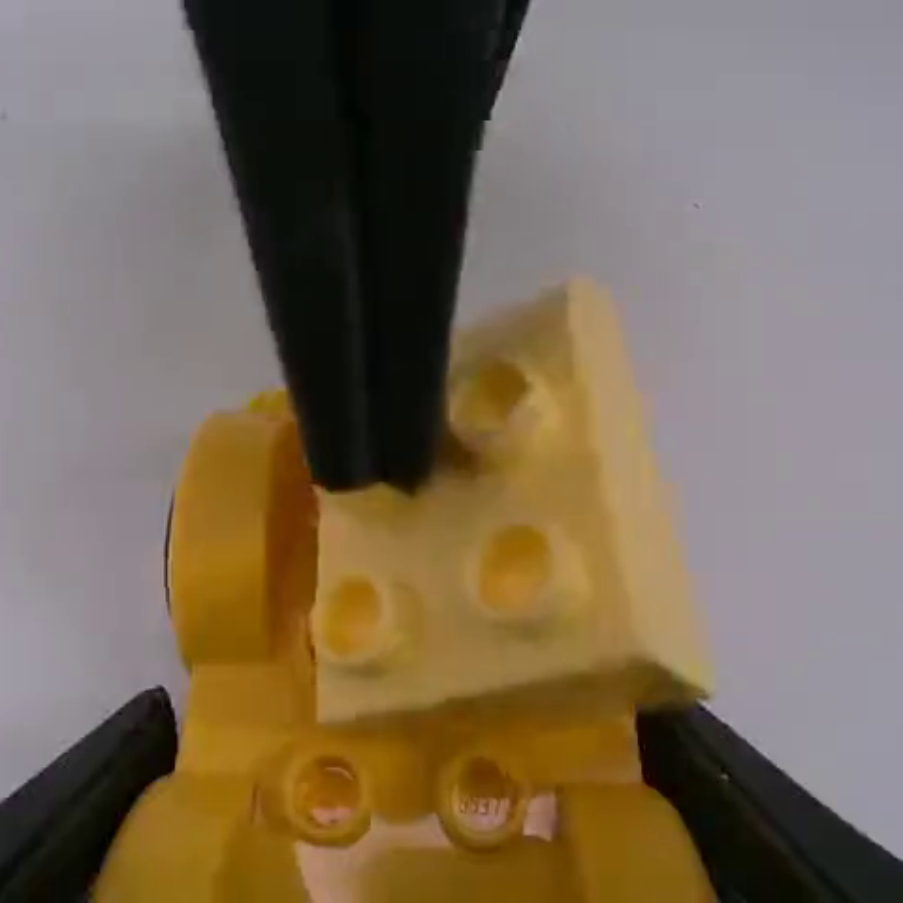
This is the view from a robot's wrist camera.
Wrist-cam up/down from the gripper axis toward the pale-yellow plastic block at pixel [461, 663]	up
gripper lateral delta to the pale-yellow plastic block at pixel [461, 663]	right: 0.5 centimetres
